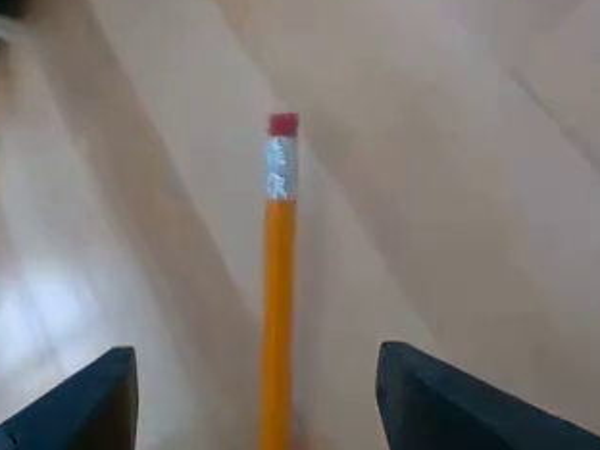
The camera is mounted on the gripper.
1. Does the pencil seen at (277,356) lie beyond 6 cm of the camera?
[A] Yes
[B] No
[A]
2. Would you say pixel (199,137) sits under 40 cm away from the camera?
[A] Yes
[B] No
[A]
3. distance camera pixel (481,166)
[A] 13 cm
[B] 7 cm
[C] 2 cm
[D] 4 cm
[A]
